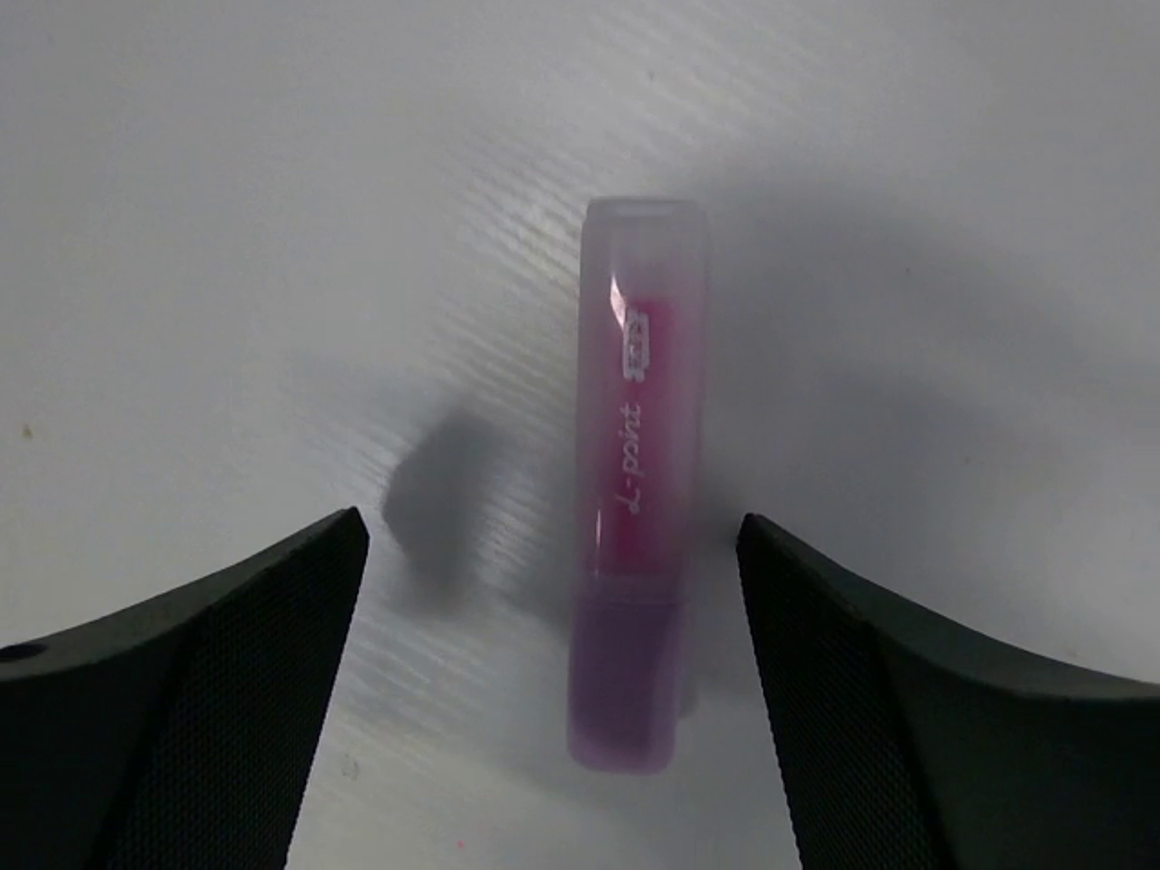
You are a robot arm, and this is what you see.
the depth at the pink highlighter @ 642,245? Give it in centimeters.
13.2 cm.

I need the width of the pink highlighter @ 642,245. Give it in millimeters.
23 mm.

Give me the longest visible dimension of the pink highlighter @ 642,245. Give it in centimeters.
11.5 cm.

